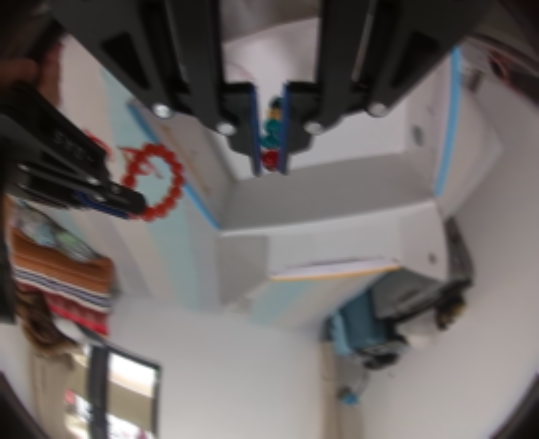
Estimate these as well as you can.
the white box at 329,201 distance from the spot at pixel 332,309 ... 0.882 metres.
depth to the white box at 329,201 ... 0.287 metres.
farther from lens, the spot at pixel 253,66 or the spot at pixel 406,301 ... The spot at pixel 406,301.
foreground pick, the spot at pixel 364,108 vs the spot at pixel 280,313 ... The spot at pixel 364,108.
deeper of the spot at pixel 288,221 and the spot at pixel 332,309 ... The spot at pixel 332,309.
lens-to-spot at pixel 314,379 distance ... 0.982 metres.
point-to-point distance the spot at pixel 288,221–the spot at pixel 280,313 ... 0.899 metres.
